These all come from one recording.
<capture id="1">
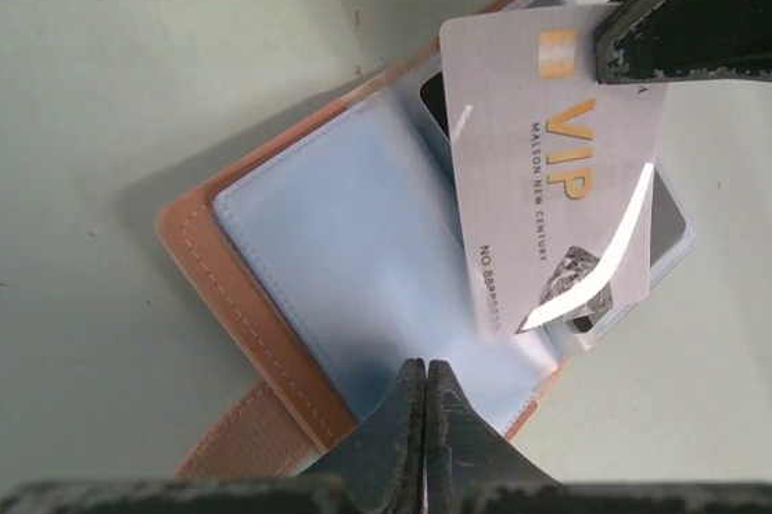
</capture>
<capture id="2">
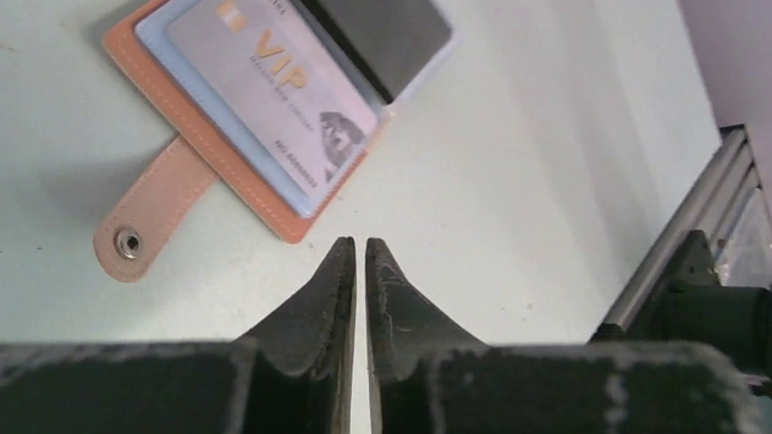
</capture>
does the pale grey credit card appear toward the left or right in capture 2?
left
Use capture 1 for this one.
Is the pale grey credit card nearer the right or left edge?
right
